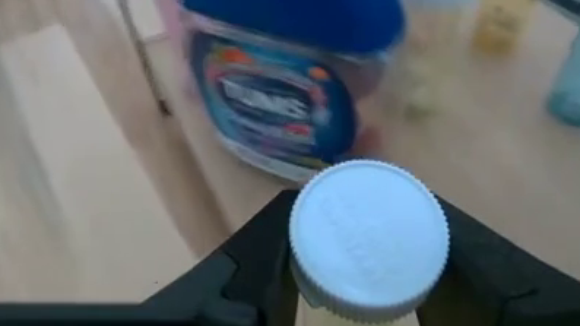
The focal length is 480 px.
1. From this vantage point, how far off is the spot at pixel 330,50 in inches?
4.8
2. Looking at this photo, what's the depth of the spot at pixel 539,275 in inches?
2.6
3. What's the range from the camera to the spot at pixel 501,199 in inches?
6.7
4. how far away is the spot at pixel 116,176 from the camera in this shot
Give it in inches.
9.8
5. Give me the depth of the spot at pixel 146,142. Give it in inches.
10.3
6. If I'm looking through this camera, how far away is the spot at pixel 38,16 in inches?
13.6
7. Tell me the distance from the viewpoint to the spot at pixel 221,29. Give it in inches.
5.2
